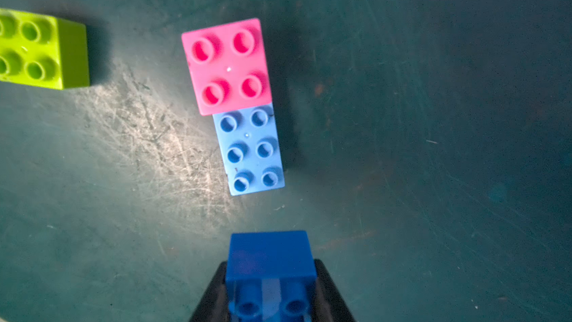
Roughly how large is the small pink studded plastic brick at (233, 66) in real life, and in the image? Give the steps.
Real size ≈ 3.3 cm
Edge pixels: (190, 75), (265, 60)
Size in the image = sqrt((265 - 190)^2 + (75 - 60)^2) = 76 px
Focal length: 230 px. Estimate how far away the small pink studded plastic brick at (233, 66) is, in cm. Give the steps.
Depth = focal length * real size / size in the image = 230 * 3.3 / 76 = 10.0 cm
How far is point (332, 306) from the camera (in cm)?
6.8
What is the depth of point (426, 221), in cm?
16.3
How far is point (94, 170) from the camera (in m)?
0.148
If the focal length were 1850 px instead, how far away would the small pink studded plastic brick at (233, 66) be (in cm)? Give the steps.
Depth = focal length * real size / size in the image = 1850 * 3.3 / 76 = 80.3 cm
